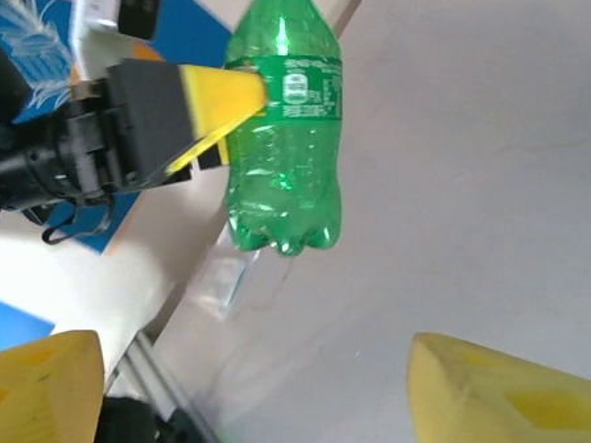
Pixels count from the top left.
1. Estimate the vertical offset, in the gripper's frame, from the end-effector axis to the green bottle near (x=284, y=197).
0.052m down
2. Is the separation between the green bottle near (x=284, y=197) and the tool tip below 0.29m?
yes
